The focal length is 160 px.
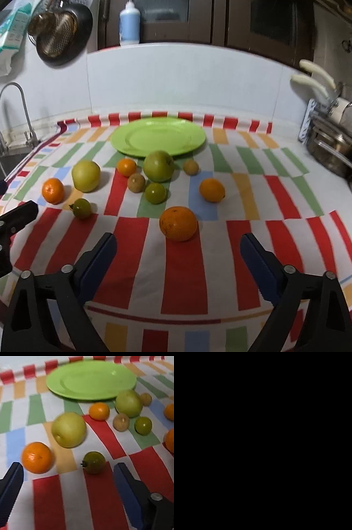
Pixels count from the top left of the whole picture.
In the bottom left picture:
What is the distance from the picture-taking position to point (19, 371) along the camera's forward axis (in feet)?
1.277

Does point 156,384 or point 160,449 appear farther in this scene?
point 156,384

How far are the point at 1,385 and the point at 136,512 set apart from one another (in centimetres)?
47.0

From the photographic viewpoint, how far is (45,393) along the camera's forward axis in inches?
13.75

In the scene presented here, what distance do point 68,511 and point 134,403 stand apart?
0.189 meters

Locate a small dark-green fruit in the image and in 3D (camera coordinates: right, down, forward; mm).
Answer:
(94, 462), at (9, 24, 193)

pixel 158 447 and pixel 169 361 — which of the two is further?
pixel 169 361

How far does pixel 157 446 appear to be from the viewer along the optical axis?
0.759 ft

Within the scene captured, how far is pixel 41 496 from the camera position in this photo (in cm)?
18.2

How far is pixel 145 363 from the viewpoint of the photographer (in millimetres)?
477

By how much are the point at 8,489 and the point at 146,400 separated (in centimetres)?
28.7

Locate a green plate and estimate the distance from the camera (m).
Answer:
[91, 380], 0.376 m

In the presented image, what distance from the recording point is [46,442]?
0.243m

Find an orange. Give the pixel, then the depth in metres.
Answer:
(37, 456), 0.185 metres

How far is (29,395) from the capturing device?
13.63 inches

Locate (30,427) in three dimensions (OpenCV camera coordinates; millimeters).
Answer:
(-99, -27, 269)

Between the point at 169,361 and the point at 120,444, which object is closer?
the point at 120,444

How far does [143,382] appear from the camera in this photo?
37.7 centimetres

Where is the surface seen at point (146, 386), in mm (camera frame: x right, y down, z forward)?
(150, -131, 358)

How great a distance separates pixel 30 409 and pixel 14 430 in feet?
0.212
